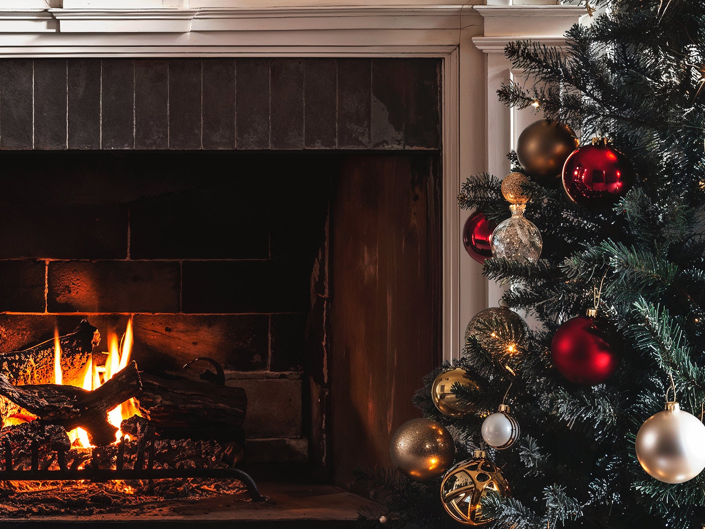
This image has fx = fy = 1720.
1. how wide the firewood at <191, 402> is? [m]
Roughly 0.10 meters.
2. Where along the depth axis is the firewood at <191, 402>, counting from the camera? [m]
Roughly 3.72 meters.
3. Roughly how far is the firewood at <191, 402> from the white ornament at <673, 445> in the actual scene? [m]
Roughly 2.08 meters.
